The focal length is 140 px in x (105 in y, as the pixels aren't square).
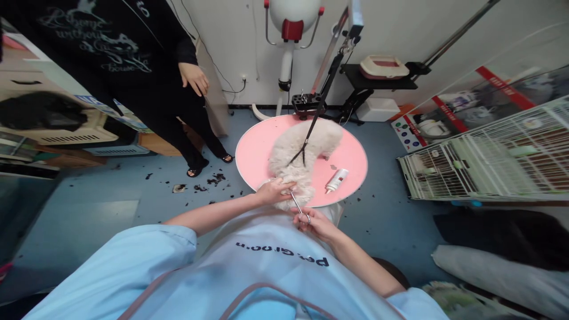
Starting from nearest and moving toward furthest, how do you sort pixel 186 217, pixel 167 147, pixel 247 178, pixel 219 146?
pixel 186 217 < pixel 247 178 < pixel 219 146 < pixel 167 147

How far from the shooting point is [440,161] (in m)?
1.51

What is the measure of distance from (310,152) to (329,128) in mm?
149

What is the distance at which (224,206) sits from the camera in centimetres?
36.4

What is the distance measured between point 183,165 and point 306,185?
1.68 metres

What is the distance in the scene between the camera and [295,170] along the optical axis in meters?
0.44

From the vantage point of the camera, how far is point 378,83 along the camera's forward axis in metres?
1.29

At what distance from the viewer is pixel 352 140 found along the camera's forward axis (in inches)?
32.70

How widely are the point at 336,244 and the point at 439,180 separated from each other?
7.785 feet

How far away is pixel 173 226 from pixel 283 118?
842 mm

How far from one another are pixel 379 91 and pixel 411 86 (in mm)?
496

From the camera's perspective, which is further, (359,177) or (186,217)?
(359,177)

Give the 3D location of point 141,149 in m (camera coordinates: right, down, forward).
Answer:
(-1.436, -0.177, 1.429)

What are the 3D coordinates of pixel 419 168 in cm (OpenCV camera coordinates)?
(155.2, 8.9, 155.4)

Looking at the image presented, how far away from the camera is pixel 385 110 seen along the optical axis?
186.4 cm

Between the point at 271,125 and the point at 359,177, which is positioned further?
the point at 271,125

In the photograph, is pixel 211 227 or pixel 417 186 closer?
pixel 211 227

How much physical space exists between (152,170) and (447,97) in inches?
134.92

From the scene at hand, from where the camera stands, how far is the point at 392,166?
1.91m

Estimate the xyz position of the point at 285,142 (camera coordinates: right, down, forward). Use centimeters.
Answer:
(1.7, -9.5, 49.5)

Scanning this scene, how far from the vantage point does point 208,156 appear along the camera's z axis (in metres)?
1.65

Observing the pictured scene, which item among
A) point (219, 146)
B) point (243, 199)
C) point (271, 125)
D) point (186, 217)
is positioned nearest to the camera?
point (186, 217)

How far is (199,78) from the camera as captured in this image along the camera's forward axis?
542mm
